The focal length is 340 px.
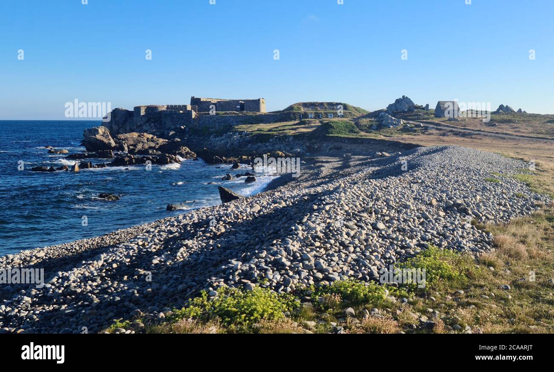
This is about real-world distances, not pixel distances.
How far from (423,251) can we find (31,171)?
6086 cm

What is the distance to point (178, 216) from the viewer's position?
2334 cm

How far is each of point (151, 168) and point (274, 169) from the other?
2137cm

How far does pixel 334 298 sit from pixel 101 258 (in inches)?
439

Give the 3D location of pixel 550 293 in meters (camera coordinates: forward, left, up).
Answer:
(10.28, -8.18, -3.21)

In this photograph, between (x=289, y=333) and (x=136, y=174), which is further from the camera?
(x=136, y=174)

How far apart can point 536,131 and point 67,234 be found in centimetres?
8368

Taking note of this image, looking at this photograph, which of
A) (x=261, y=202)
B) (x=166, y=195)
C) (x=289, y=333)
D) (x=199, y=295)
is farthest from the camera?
(x=166, y=195)

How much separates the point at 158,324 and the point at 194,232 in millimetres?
9290

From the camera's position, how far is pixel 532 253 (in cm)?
1329

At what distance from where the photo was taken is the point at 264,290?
30.9 feet

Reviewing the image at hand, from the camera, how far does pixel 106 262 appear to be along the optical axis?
1498 centimetres

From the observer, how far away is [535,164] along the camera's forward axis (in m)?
34.2

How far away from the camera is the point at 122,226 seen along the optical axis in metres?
28.0

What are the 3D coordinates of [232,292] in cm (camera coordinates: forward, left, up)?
(930, 120, -289)

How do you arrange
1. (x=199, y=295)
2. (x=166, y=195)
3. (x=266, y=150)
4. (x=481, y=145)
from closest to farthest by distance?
(x=199, y=295), (x=166, y=195), (x=481, y=145), (x=266, y=150)

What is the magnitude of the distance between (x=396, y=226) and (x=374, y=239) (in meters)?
1.97

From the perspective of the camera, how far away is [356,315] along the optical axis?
8.72 metres

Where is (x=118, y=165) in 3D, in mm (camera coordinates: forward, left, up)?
(61250, 28260, 3566)

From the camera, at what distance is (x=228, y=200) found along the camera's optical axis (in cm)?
3130

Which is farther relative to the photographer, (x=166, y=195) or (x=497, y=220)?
(x=166, y=195)

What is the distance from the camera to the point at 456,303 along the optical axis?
9.59 m

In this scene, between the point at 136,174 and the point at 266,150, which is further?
the point at 266,150
